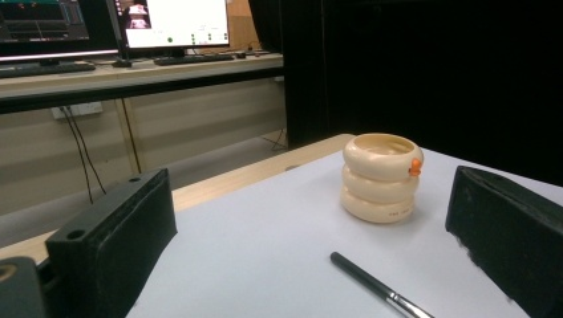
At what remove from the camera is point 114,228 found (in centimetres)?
6.3

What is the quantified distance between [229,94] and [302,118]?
44.2 centimetres

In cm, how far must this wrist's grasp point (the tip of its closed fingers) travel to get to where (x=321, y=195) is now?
34.4

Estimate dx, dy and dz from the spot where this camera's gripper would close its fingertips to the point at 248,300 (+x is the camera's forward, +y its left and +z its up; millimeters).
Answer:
(163, 41, -128)

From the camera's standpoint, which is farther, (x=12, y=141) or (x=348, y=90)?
(x=348, y=90)

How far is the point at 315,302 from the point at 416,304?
0.095 meters

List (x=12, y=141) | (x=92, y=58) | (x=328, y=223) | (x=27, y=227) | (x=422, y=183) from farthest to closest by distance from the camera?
(x=92, y=58)
(x=27, y=227)
(x=12, y=141)
(x=422, y=183)
(x=328, y=223)

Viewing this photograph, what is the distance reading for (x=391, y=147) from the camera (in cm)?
41.0

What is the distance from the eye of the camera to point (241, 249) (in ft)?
1.119

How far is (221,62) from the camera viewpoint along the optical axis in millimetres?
1538

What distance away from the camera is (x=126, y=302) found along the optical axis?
2.59 inches

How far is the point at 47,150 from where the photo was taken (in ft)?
3.737

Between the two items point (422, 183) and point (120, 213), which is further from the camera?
point (422, 183)

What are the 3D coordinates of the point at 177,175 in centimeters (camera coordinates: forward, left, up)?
(179.2, 64.9, -10.2)

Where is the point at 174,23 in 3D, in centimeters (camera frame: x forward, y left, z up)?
(159.7, 59.6, 76.0)

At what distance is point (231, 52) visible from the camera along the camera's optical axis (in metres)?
1.971

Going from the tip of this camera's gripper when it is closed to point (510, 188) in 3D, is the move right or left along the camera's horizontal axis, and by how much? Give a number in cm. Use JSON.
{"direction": "right", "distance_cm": 5.0}

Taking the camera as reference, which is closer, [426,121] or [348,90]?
[426,121]

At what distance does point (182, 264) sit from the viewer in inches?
12.60

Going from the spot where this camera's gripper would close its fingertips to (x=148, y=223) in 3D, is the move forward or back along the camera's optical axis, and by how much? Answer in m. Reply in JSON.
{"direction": "back", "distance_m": 0.038}

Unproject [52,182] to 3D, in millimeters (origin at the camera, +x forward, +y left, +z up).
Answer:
(1183, 949, -95)

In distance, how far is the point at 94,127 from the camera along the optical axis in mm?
1234

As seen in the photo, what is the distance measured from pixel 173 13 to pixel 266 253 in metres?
1.647

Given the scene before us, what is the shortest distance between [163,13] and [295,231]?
160.9 cm

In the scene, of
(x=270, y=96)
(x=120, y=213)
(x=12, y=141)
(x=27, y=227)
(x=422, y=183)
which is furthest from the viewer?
(x=270, y=96)

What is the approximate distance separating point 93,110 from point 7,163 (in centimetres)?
35.0

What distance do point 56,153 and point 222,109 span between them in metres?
0.792
